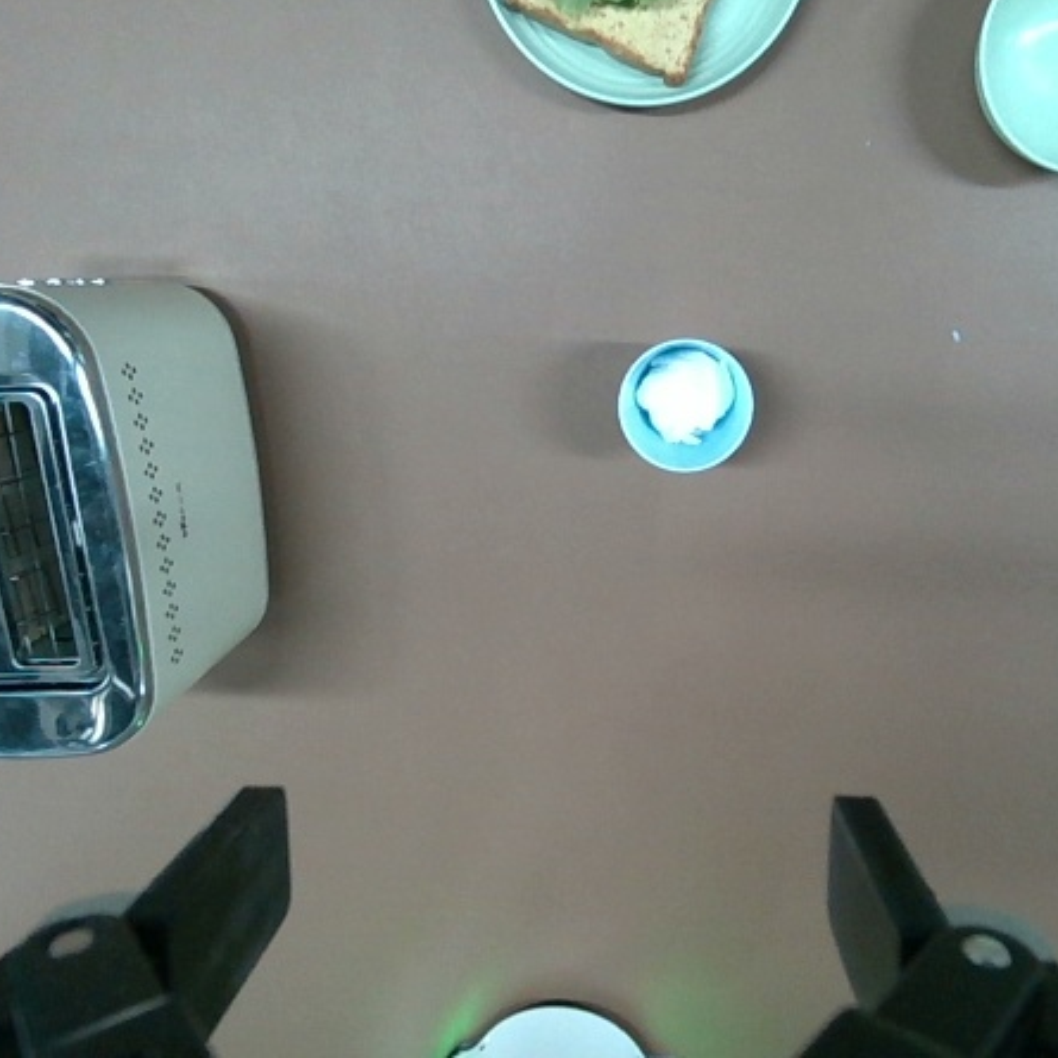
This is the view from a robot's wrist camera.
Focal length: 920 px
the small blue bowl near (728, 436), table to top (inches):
3
